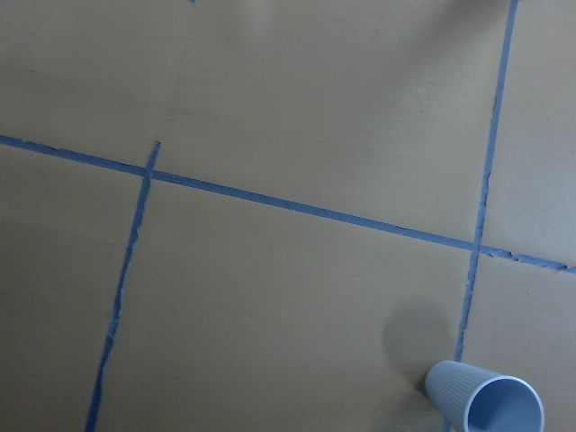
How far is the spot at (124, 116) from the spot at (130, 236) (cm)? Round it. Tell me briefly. Just about 13 centimetres.
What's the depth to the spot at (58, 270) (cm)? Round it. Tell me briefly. 44 centimetres from the camera.
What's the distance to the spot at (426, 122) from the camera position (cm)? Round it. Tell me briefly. Its depth is about 52 centimetres.
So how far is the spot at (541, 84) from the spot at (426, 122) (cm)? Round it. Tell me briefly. That's roughly 17 centimetres.
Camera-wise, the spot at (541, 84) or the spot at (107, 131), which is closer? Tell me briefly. The spot at (107, 131) is nearer the lens.
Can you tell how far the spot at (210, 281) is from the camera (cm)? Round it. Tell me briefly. It's roughly 47 centimetres from the lens.
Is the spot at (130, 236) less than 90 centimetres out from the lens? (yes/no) yes
